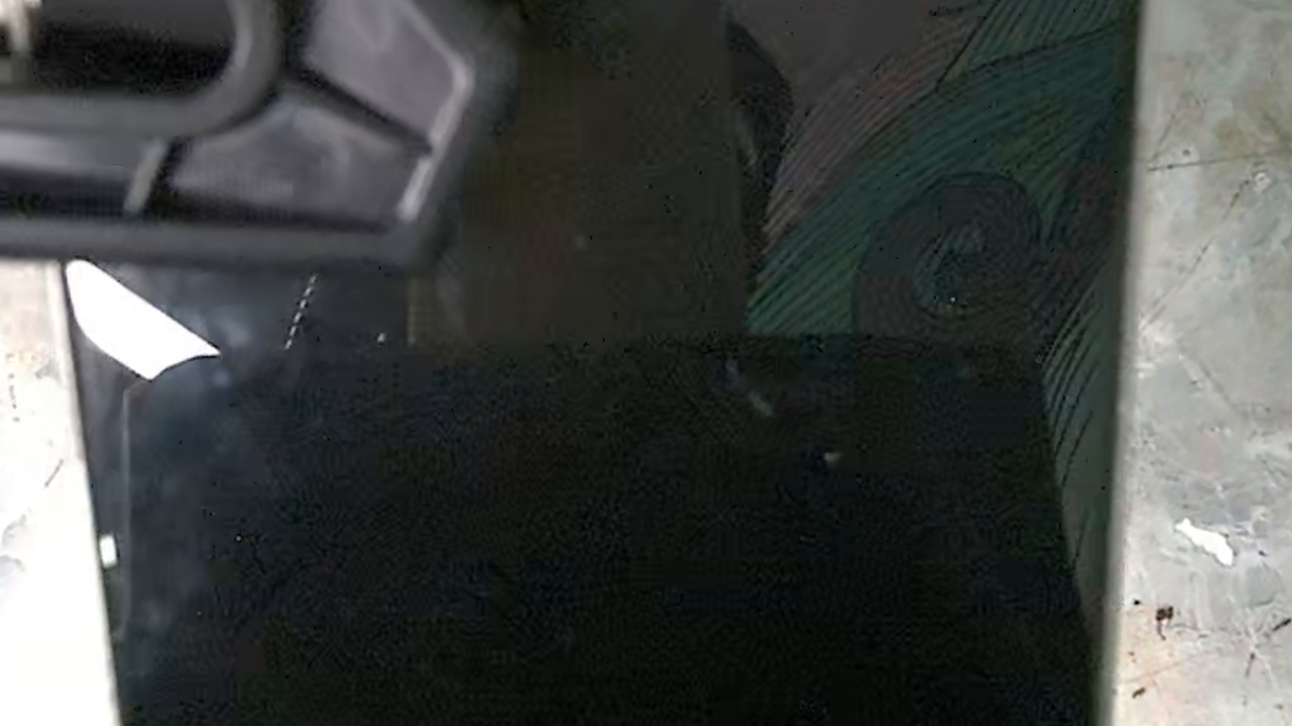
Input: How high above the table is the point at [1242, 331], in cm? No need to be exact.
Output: 0 centimetres.
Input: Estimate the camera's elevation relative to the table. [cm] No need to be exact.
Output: 26 centimetres.
